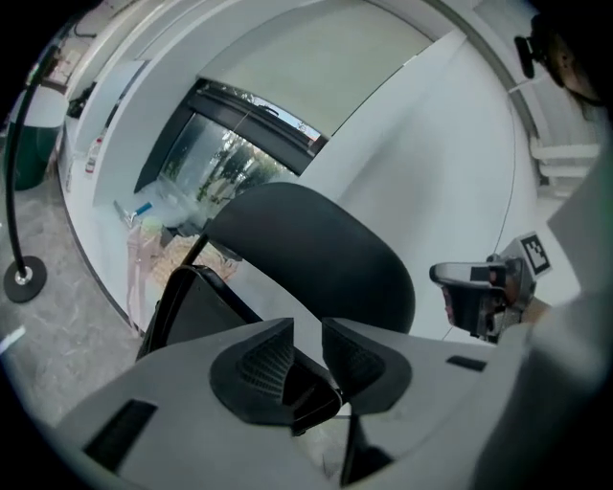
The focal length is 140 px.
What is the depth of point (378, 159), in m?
0.289
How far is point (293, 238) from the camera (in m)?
0.252
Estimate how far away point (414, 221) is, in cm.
33.3
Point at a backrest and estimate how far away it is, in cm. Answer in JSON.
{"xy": [290, 232], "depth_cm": 25.3}
